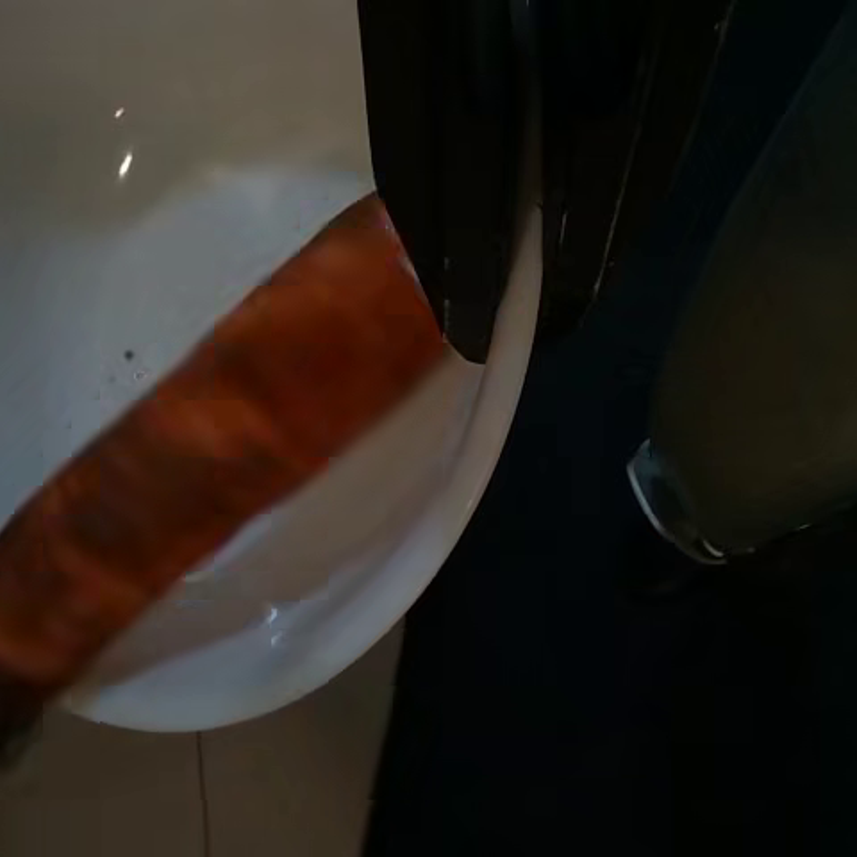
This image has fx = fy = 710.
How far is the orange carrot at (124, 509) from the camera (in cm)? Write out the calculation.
True size ≈ 2.9 cm
Edges: (77, 456), (181, 573)
Size in the image = √((181 − 77)² + (573 − 456)²) = 157 px
Distance = focal length × true size ÷ size in the image = 710 × 2.9 ÷ 157 = 13.1 cm
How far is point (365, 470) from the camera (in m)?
0.127
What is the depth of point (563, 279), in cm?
7.6
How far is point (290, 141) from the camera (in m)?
0.148
